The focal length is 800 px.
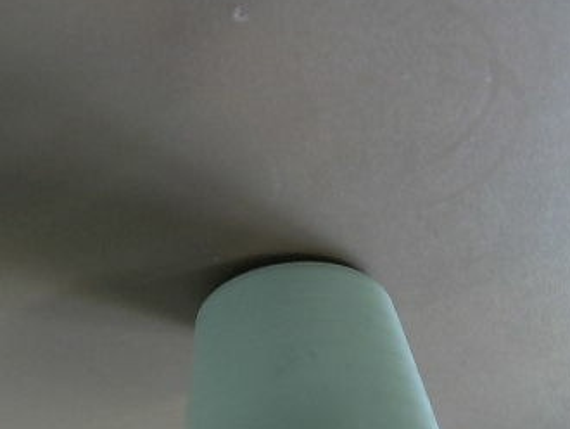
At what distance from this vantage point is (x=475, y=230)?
0.217 m

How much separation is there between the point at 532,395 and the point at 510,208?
12.6 centimetres

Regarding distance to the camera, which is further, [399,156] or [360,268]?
[360,268]

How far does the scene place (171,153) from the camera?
0.178 m

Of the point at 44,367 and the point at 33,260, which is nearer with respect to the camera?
the point at 33,260

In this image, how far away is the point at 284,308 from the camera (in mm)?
205

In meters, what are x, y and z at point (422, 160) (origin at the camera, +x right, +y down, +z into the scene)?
(0.032, -0.013, 0.190)

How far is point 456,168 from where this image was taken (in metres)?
0.194

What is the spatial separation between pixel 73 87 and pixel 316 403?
3.51 inches

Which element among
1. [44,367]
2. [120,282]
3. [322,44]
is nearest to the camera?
[322,44]

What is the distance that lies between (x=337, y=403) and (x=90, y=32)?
0.325 feet

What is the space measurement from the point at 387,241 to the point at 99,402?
126mm

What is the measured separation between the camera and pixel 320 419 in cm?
18.2

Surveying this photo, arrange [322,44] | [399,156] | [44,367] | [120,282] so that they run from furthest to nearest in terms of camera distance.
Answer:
[44,367] > [120,282] > [399,156] > [322,44]

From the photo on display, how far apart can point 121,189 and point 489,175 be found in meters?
0.089

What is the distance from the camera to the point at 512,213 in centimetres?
21.2

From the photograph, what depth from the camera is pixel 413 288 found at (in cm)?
23.7

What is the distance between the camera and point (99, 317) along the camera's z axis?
9.15 inches

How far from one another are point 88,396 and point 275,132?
14.3 centimetres

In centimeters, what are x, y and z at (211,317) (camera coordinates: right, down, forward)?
(-2.0, 2.8, 21.6)

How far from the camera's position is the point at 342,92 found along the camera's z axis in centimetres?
16.9

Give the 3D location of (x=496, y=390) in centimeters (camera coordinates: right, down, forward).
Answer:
(7.7, 6.4, 30.3)

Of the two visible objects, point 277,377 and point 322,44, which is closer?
point 322,44
